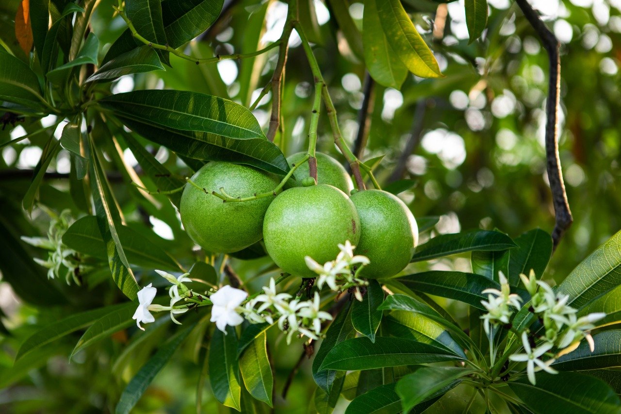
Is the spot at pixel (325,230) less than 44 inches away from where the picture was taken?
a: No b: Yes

b

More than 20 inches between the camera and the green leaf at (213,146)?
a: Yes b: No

a

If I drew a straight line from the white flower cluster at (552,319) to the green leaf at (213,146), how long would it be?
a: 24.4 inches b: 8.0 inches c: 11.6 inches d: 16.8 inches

c

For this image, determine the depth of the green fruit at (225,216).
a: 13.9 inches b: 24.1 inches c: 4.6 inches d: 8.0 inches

b

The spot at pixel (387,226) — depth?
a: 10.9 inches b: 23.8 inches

b

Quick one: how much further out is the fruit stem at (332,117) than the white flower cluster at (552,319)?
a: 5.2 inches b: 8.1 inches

a

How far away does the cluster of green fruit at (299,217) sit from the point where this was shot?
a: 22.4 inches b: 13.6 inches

a

